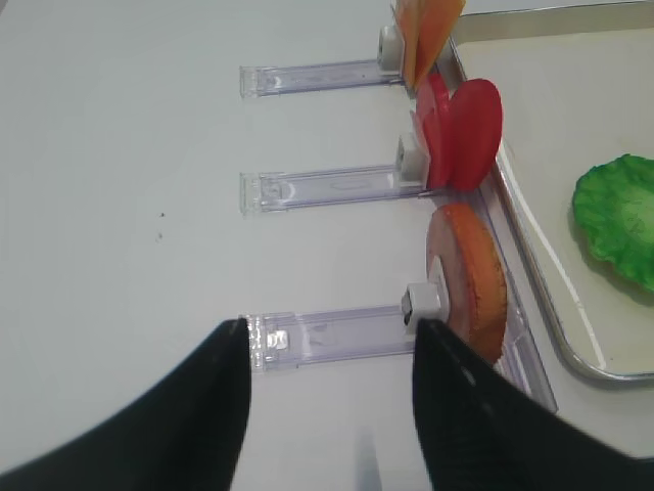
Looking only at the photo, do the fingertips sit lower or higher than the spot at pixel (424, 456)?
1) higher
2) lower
1
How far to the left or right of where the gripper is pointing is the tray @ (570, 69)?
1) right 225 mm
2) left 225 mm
1
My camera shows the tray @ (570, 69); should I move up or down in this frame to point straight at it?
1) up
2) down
1
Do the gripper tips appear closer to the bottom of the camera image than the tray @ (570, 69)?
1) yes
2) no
1
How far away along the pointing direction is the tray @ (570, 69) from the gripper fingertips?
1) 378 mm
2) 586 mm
1
